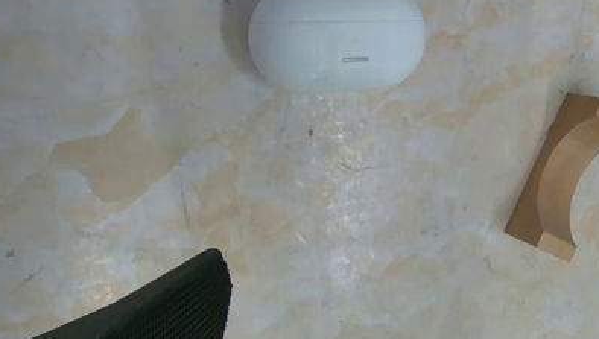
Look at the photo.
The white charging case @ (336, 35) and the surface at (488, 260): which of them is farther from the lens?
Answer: surface at (488, 260)
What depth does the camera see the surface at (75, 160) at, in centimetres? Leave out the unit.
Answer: 23.5
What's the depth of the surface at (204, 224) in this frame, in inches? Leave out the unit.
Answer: 10.0
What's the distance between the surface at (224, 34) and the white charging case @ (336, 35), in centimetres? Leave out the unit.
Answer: 4.1
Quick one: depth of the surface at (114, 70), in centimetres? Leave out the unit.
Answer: 23.3
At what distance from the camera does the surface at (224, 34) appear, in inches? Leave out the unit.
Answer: 9.6
